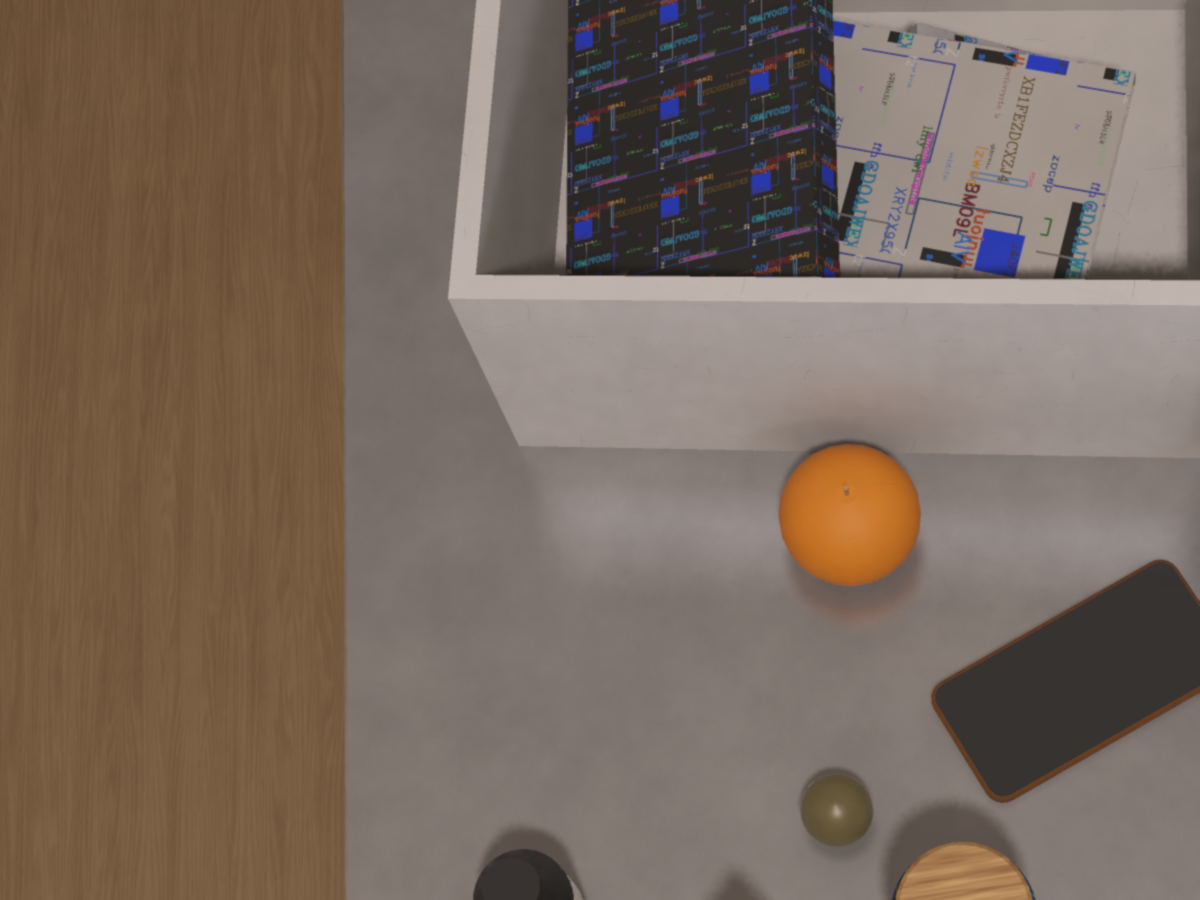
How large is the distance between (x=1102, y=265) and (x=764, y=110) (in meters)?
0.252

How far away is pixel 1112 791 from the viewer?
1.378 m

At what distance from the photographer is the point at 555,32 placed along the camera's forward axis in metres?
1.516

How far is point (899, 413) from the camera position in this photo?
4.596 feet

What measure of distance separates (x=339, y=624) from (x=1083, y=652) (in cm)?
102.6

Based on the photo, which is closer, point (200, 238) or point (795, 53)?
point (795, 53)

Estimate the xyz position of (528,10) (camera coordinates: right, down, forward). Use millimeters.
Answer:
(-40, -248, 1426)

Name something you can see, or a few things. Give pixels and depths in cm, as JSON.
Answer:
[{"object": "phone", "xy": [1075, 682], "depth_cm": 139.3}]

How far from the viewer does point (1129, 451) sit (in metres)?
1.433

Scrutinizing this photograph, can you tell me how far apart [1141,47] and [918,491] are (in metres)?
0.311

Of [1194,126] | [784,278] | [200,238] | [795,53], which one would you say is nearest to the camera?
[784,278]

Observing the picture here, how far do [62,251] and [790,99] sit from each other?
127.7 centimetres

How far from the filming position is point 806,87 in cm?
134.3

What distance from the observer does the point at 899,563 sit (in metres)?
1.402

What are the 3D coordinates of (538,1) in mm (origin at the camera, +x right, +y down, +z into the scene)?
(-35, -258, 1457)

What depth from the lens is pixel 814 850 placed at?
1389mm

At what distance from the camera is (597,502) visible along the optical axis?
4.841 ft

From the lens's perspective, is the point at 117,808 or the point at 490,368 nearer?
the point at 490,368
